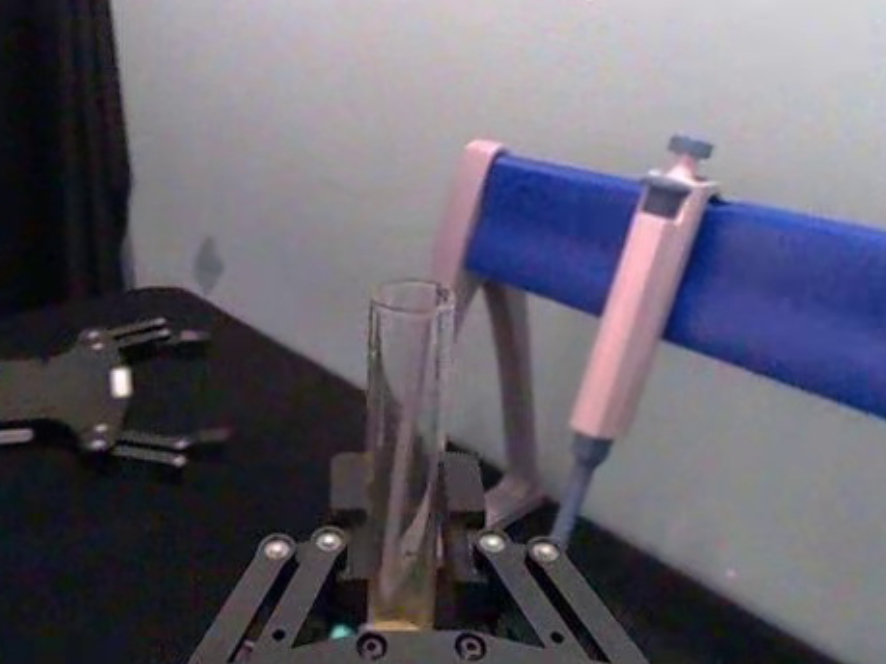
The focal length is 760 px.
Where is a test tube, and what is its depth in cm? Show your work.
Location: (423, 321)
Endpoints: (367, 453), (441, 455)
Size in the image = √((441 − 367)² + (455 − 453)²) = 74 px
Actual size ≈ 1.4 cm
Depth = focal length × actual size / size in the image = 760 × 1.4 / 74 = 14.4 cm
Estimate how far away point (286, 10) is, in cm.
71.6
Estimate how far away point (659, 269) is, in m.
0.322
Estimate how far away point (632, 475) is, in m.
0.514
